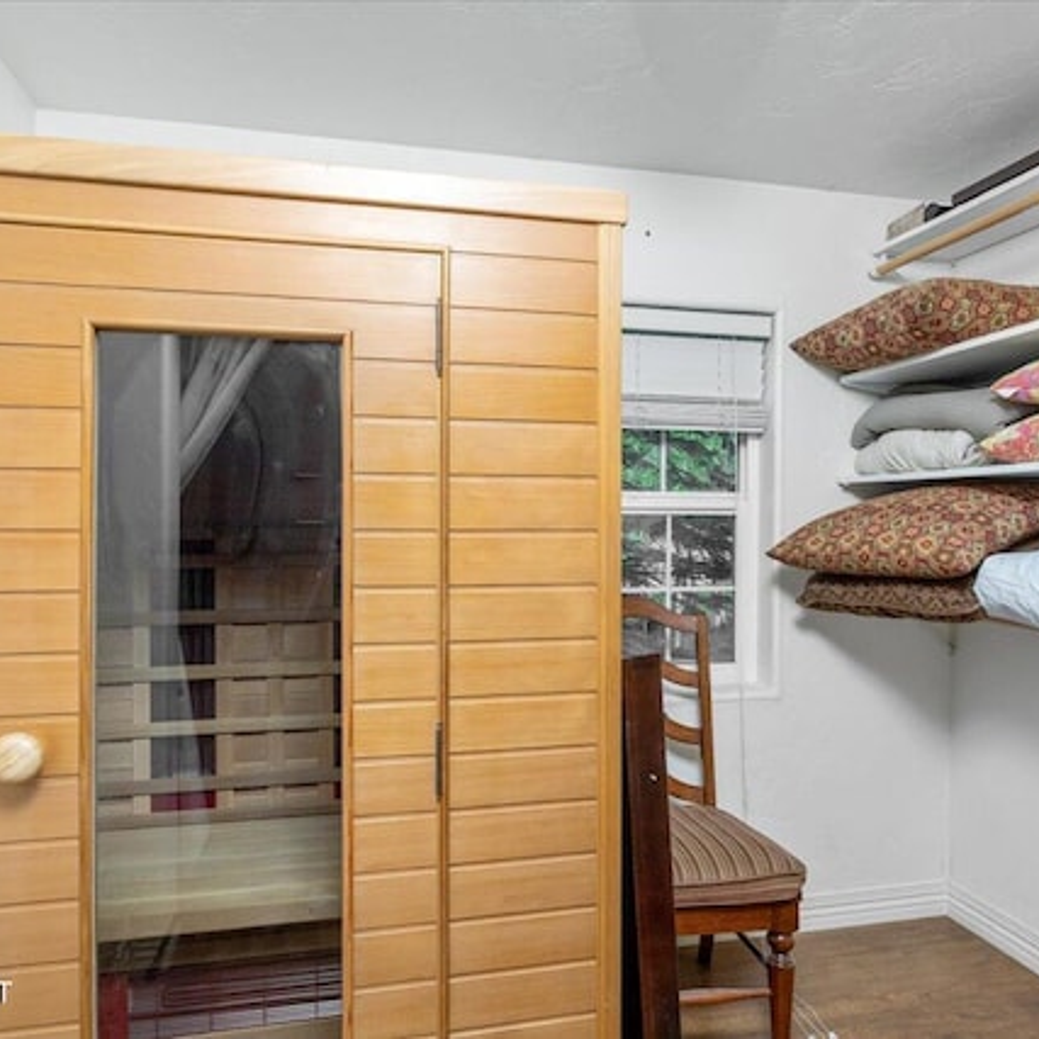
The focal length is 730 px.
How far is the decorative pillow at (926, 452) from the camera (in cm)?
214.5
